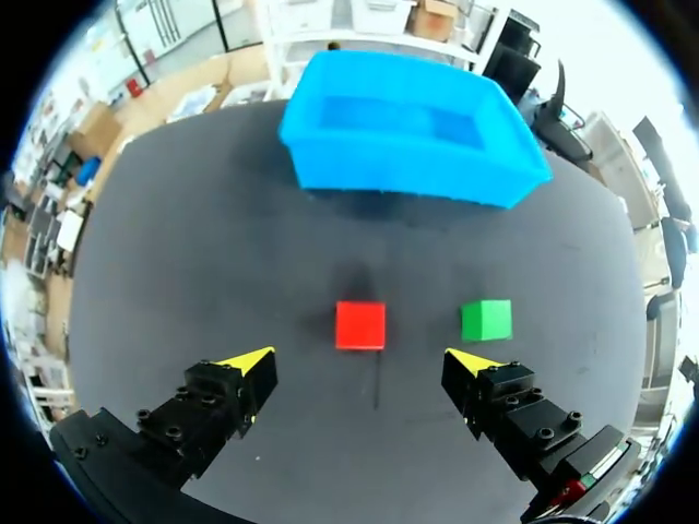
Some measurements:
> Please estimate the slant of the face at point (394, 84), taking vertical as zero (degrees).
4
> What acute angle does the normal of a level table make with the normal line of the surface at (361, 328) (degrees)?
1
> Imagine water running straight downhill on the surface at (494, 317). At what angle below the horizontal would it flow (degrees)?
0
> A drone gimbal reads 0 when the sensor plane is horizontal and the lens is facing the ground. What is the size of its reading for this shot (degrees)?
17
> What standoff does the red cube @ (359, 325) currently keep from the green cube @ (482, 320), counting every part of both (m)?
0.068
